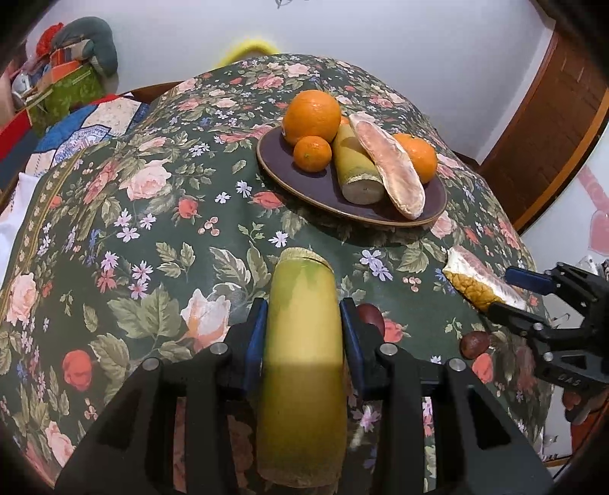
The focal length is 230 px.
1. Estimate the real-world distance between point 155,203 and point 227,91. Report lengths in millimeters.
356 mm
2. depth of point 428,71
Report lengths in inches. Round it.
42 in
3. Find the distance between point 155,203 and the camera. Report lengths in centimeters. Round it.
14 cm
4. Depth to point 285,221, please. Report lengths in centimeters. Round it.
16 cm
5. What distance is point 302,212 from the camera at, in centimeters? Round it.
17 cm
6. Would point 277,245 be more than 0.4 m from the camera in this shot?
No
